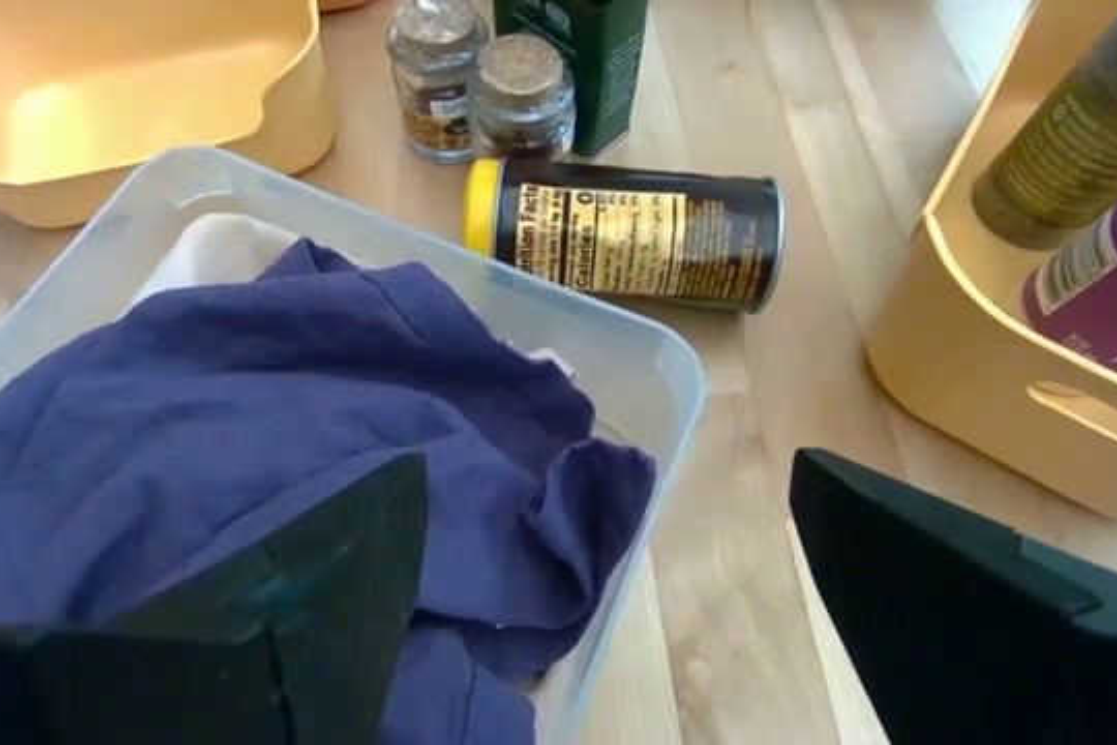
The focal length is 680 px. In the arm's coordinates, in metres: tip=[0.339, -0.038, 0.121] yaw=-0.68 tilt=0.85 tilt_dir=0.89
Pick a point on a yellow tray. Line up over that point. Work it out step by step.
Yellow tray: pixel (42, 92)
Spot straight below the gripper: (582, 584)
Error right in the picture: about -0.234 m
Error up in the picture: about 0.218 m
Picture right, in the arm's axes = (cos(yaw), sin(yaw)) = (cos(-0.68), sin(-0.68)) = (0.778, -0.629)
Picture up, in the arm's axes = (-sin(yaw), cos(yaw)) = (0.629, 0.778)
Move = error right * picture right + error up * picture up = -0.234 * (0.778, -0.629) + 0.218 * (0.629, 0.778) = (-0.045, 0.317) m
New position = tip + move = (0.339, -0.038) + (-0.045, 0.317) = (0.294, 0.279) m
Length of the move = sqrt((-0.045)^2 + 0.317^2) = 0.320 m
Lined up before moving (within 0.02 m)? 0.320 >= 0.02, so no
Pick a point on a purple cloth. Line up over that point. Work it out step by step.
Purple cloth: pixel (222, 406)
Spot straight below the gripper: (582, 584)
Error right in the picture: about -0.091 m
Error up in the picture: about 0.038 m
Picture right, in the arm's axes = (cos(yaw), sin(yaw)) = (cos(-0.68), sin(-0.68)) = (0.778, -0.629)
Picture up, in the arm's axes = (-sin(yaw), cos(yaw)) = (0.629, 0.778)
Move = error right * picture right + error up * picture up = -0.091 * (0.778, -0.629) + 0.038 * (0.629, 0.778) = (-0.047, 0.087) m
New position = tip + move = (0.339, -0.038) + (-0.047, 0.087) = (0.292, 0.049) m
Length of the move = sqrt((-0.047)^2 + 0.087^2) = 0.099 m
Lined up before moving (within 0.02 m)? 0.099 >= 0.02, so no
